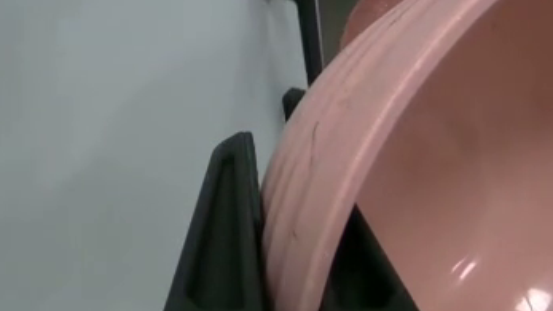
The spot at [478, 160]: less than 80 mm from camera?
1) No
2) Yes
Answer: 1
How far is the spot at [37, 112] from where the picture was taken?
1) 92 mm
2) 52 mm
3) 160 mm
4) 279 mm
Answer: 3
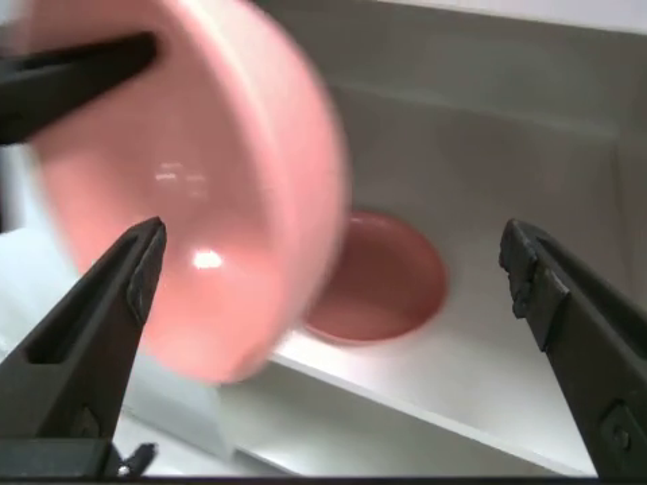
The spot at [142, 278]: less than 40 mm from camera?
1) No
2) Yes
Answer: 1
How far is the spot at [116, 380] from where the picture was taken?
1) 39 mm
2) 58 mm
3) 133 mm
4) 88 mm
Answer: 4
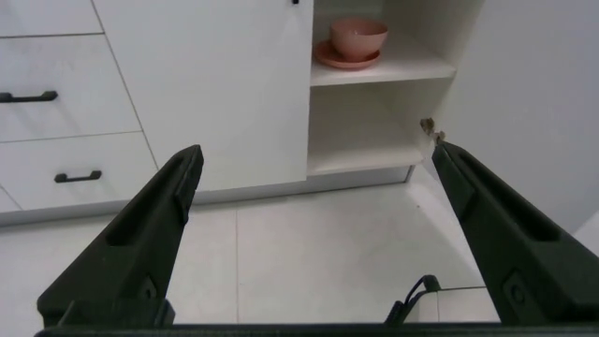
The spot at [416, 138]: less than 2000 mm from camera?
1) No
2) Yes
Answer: 2
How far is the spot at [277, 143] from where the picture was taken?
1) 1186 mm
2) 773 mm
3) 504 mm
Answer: 2
